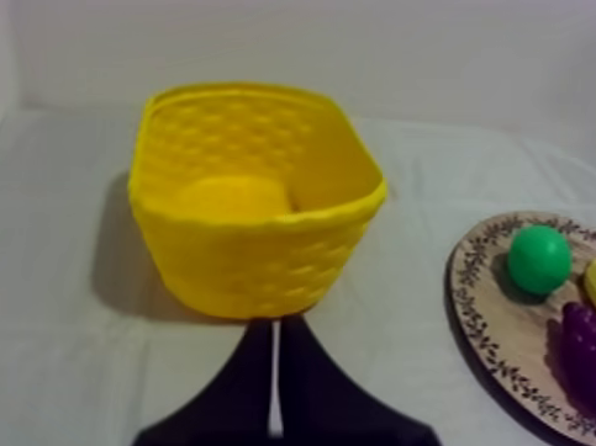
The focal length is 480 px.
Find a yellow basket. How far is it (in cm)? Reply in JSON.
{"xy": [257, 182], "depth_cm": 52.9}
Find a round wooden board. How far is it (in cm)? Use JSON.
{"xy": [510, 320], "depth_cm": 39.1}
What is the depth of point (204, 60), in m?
0.642
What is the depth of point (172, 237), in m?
0.311
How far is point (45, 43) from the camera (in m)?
0.611
